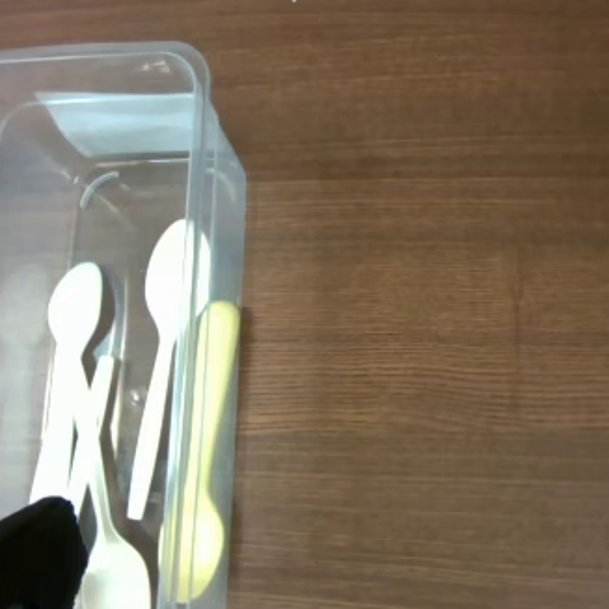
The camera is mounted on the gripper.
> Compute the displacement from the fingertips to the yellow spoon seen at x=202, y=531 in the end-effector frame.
left 91 mm / down 166 mm / forward 167 mm
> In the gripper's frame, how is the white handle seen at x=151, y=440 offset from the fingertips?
left 126 mm / down 136 mm / forward 205 mm
